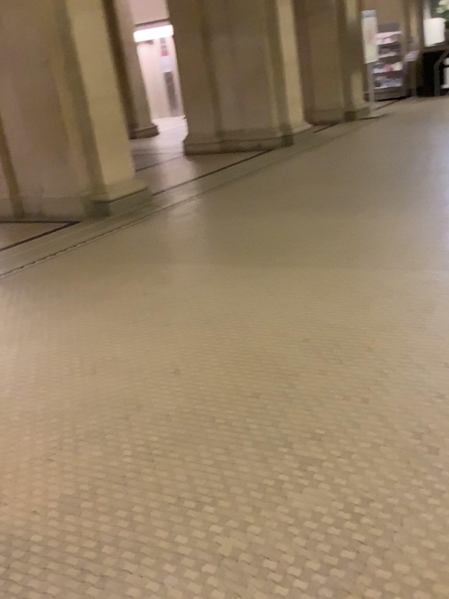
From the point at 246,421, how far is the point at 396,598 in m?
1.11

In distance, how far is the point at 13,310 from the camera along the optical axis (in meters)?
4.64

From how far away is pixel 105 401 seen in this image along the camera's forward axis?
313cm

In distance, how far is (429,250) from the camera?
448cm

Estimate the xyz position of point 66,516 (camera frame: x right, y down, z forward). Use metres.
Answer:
(-0.53, 0.73, 2.34)

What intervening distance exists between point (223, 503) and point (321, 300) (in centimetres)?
188

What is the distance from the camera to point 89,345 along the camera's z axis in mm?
3813

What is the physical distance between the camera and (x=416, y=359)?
3050 millimetres

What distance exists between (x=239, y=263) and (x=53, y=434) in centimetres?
222

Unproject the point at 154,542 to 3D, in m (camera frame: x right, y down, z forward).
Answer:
(-0.22, 0.75, 2.14)

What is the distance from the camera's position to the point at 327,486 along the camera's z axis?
2.27 m

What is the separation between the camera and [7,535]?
229cm

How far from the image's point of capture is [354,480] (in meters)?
2.27

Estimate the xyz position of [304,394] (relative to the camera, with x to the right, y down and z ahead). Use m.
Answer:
(0.34, 0.40, 2.89)

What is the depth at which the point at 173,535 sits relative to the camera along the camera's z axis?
2.15 metres

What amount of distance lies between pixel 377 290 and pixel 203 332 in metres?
1.04
